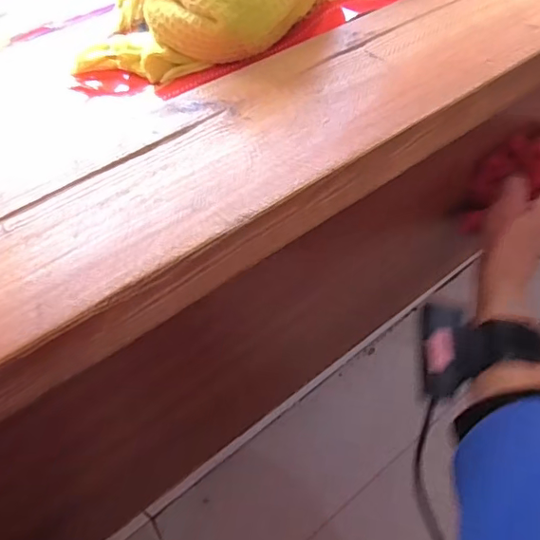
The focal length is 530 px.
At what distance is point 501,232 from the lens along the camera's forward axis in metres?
0.413

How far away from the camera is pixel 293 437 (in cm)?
89.4

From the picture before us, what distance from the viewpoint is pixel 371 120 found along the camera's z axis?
32.5 cm

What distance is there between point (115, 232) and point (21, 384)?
0.265ft

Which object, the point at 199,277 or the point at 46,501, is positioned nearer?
the point at 199,277

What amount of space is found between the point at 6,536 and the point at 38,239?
0.193m

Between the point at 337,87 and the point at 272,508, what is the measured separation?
2.252 feet

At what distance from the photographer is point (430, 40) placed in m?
0.375

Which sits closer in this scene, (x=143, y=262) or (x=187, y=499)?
(x=143, y=262)

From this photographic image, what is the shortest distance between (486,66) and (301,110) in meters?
0.136

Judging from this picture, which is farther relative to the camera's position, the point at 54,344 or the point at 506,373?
the point at 506,373

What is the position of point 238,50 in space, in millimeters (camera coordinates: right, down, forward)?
(-24, -177, 412)

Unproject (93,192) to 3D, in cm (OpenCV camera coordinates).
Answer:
(-9.9, -4.9, 32.7)

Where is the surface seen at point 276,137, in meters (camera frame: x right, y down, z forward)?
(0.005, -0.086, 0.330)

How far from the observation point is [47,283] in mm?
292

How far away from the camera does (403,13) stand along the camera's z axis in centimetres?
40.3

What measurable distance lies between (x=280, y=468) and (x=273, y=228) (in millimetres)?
660

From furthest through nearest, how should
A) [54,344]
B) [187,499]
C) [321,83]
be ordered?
[187,499] → [321,83] → [54,344]

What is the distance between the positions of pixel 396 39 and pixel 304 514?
27.25 inches

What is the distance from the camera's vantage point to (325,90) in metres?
0.353

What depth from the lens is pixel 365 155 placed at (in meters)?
0.309

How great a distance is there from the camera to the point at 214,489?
0.905 meters

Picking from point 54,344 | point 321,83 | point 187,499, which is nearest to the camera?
point 54,344
